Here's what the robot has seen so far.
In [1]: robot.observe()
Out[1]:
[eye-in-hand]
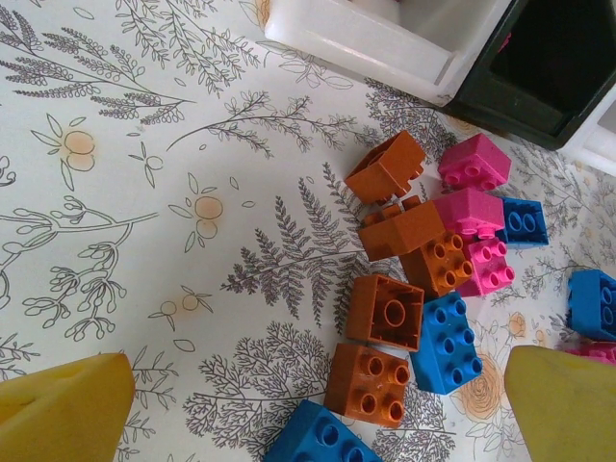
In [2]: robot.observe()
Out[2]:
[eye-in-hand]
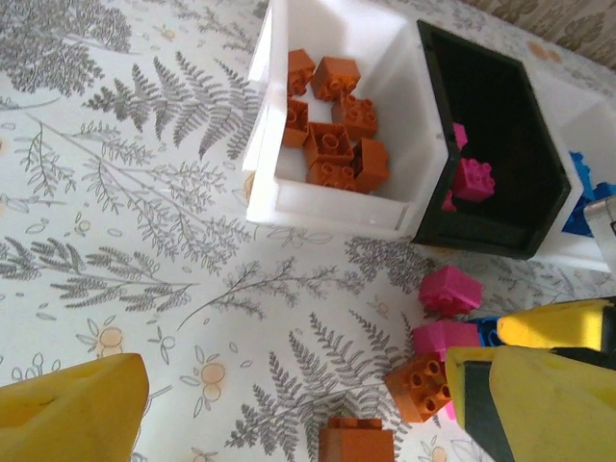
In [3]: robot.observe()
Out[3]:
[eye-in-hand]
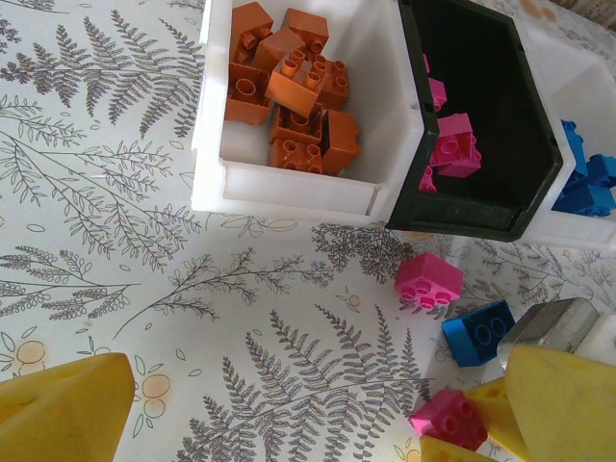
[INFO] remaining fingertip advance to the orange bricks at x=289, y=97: 184 mm
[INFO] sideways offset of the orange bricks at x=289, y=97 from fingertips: 17 mm left
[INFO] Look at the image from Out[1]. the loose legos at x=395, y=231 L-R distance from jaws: 39 mm right
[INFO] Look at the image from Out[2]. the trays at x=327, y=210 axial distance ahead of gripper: 153 mm
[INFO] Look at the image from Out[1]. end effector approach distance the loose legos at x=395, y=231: 99 mm
